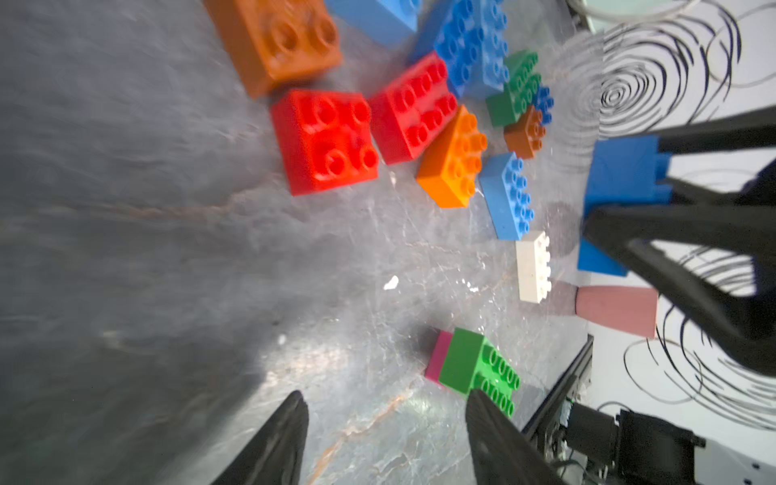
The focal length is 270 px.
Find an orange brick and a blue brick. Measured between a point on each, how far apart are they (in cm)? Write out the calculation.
Orange brick: pixel (451, 165), depth ≈ 15.2 cm
Blue brick: pixel (502, 182), depth ≈ 20.9 cm
Offset across the image ≈ 5.4 cm
Depth offset = 20.9 − 15.2 = 5.7 cm
Straight-line distance = √(offset across the image² + depth offset²) = √(5.4² + 5.7²) = 7.9 cm
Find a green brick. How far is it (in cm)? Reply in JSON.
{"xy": [475, 367], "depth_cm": 14.6}
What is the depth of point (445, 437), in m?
0.199
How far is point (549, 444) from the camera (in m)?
0.376
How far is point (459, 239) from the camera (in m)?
0.201
